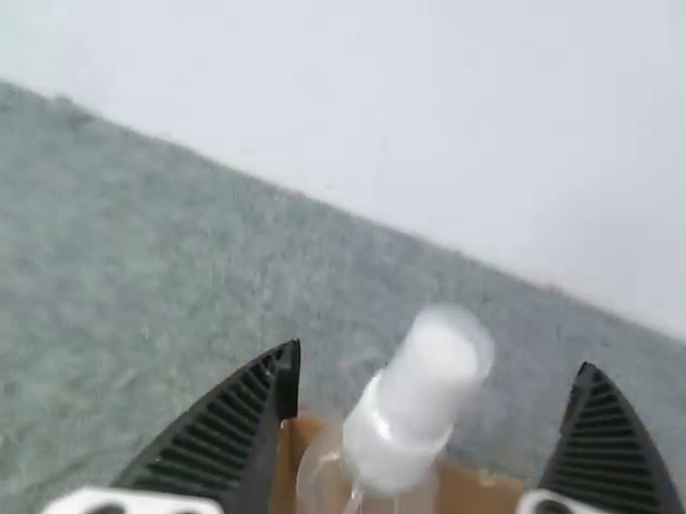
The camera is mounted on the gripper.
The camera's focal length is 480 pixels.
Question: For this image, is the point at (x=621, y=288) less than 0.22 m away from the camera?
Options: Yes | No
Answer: No

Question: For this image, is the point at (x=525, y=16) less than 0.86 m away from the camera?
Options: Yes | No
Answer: Yes

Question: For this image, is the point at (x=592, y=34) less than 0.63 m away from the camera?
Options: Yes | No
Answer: Yes

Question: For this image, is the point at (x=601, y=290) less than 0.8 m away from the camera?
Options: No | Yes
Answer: Yes

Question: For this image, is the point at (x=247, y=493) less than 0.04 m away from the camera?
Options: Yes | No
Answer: No

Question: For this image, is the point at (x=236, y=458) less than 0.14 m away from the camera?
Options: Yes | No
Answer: Yes

